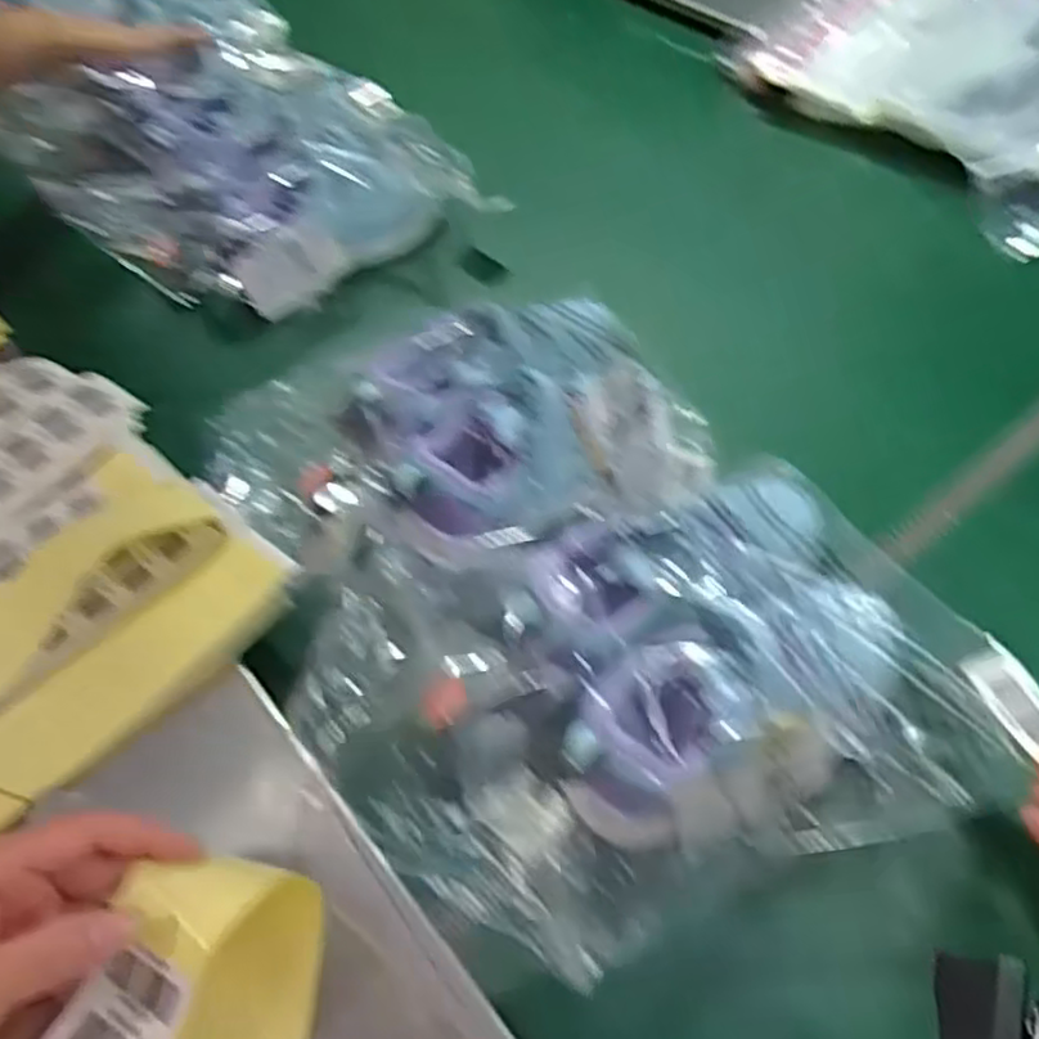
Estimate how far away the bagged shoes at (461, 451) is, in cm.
54.0
